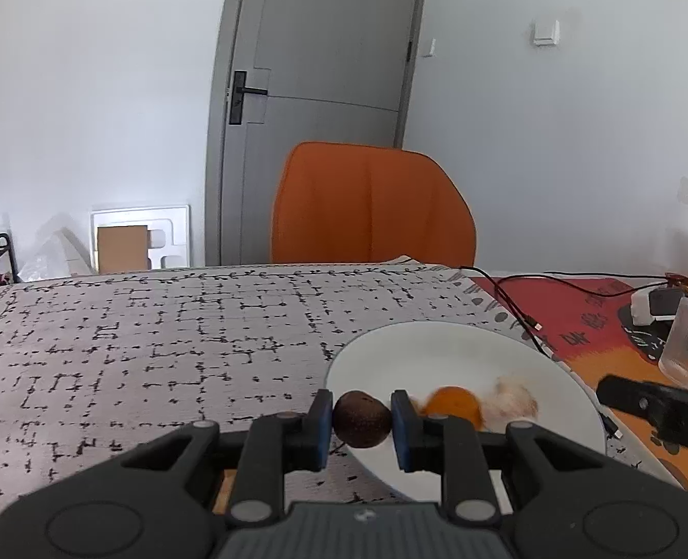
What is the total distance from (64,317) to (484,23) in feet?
4.907

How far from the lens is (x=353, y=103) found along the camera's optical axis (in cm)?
162.0

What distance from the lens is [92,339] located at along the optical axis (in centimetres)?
30.8

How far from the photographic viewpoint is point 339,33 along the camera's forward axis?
4.793 ft

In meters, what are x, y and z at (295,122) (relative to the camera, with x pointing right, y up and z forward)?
(-0.217, 0.696, 1.580)

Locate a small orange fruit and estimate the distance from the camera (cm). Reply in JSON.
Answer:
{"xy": [453, 403], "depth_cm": 24.2}

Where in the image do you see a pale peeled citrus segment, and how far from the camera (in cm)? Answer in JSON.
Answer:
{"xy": [515, 403], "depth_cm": 25.9}

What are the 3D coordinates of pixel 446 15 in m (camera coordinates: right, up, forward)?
(0.419, 1.155, 1.324)

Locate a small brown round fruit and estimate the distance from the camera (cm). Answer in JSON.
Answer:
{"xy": [361, 418], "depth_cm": 12.4}

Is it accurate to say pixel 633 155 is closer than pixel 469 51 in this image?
Yes

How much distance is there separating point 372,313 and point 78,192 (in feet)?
5.317

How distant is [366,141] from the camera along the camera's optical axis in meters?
1.718

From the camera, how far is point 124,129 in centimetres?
135.4

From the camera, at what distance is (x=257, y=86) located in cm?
146.1

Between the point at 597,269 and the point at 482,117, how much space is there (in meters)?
0.692

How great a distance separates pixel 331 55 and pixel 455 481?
1769 mm

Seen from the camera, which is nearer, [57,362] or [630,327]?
[57,362]

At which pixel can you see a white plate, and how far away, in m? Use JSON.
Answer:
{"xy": [450, 351], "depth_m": 0.322}

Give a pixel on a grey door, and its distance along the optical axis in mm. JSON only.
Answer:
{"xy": [322, 68], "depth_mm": 1509}

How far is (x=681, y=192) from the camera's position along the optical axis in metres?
0.561

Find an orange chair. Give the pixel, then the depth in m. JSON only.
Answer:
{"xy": [373, 207], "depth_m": 0.837}

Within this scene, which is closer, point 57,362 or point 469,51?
point 57,362

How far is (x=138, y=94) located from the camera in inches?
51.81
